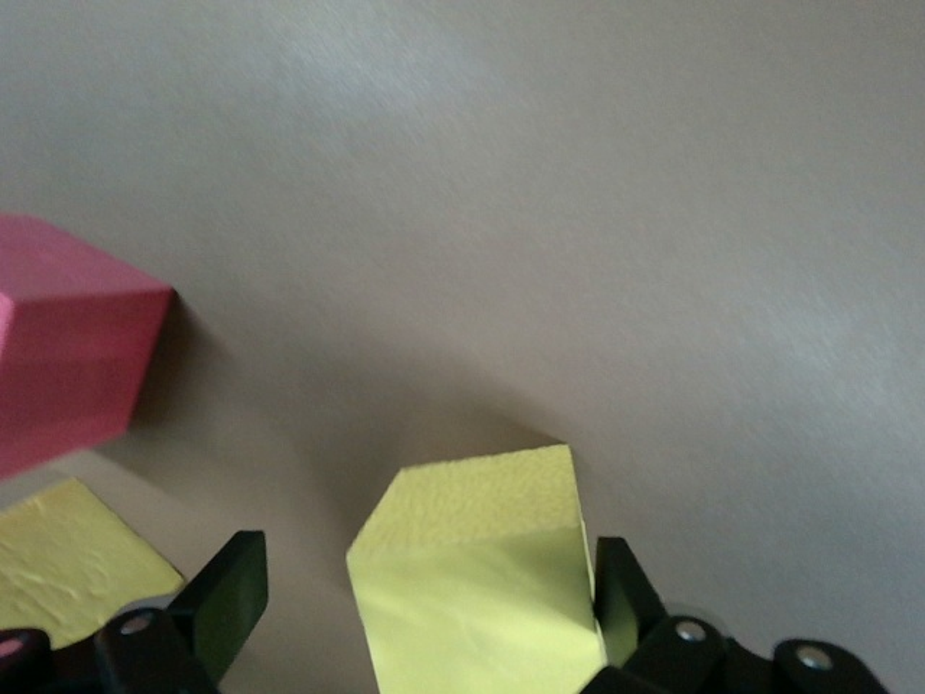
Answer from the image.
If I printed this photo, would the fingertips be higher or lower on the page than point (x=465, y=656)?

higher

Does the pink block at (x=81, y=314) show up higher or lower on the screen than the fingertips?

higher

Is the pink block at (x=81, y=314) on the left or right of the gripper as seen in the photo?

left

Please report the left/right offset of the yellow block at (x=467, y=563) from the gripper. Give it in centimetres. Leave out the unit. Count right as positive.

+1.1

